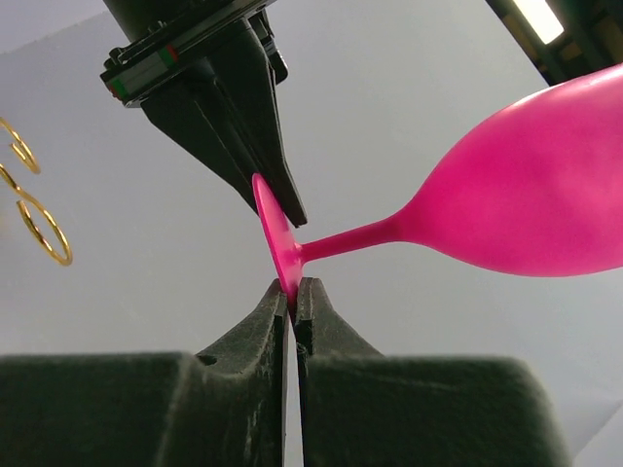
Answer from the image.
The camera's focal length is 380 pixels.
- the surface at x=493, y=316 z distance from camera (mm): 731
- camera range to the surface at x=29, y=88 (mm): 668
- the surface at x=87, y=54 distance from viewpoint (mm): 698
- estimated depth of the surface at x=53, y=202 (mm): 641
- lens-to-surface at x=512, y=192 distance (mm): 155
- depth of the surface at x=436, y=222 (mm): 161
